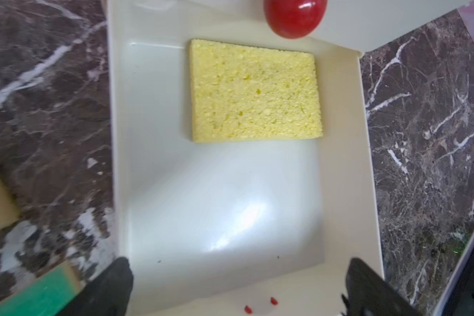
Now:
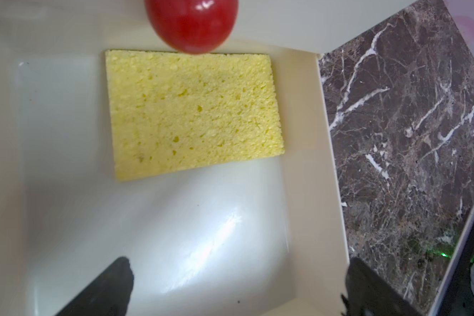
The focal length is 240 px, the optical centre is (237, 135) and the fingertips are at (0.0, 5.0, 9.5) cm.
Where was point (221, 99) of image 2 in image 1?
[275, 86]
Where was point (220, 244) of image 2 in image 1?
[266, 206]
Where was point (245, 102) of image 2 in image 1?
[293, 90]
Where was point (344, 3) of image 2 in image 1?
[388, 12]
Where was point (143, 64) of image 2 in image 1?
[218, 52]
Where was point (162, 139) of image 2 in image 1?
[230, 112]
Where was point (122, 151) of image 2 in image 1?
[202, 117]
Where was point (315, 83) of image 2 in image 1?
[356, 78]
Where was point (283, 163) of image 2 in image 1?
[320, 146]
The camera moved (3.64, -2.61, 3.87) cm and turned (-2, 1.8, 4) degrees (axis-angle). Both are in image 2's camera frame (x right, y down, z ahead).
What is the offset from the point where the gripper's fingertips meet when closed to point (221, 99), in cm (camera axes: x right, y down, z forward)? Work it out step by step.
Same point in image 1: (275, 86)
Lens distortion: small
Without the rotation = (275, 86) rotated by (2, -1.8, -4) degrees = (264, 75)
Shift in x = 264 - 221 = 43 px
Pixels from centre = 264 - 237 = 27 px
Depth = (focal length × move right - pixels from centre × move ahead) / shift = (240 × 3.64 - 27 × 3.87) / 43 = (873.6 - 104.49) / 43 = 769.11 / 43 = 17.9 cm
Right of the camera ≈ -1.2 cm
Down from the camera ≈ -2.5 cm
Offset = (right, down, depth) - fingertips = (-1.2, -2.5, 17.9) - (0.0, 5.0, 9.5) = (-1.2, -7.5, 8.4) cm
Between the fingers? no
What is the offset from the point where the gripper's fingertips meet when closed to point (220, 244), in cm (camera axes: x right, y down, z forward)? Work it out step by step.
Same point in image 1: (266, 206)
Lens distortion: small
Without the rotation = (266, 206) rotated by (2, -1.8, -4) degrees = (263, 195)
Shift in y = 195 - 244 = -49 px
Pixels from centre = 195 - 135 = 60 px
Depth = (focal length × move down - pixels from centre × move ahead) / shift = (240 × (-2.61) - 60 × 3.87) / (-49) = (-626.4 - 232.2) / (-49) = -858.6 / (-49) = 17.5 cm
Right of the camera ≈ -1.2 cm
Down from the camera ≈ 7.5 cm
Offset = (right, down, depth) - fingertips = (-1.2, 7.5, 17.5) - (0.0, 5.0, 9.5) = (-1.2, 2.5, 8.0) cm
Between the fingers? no
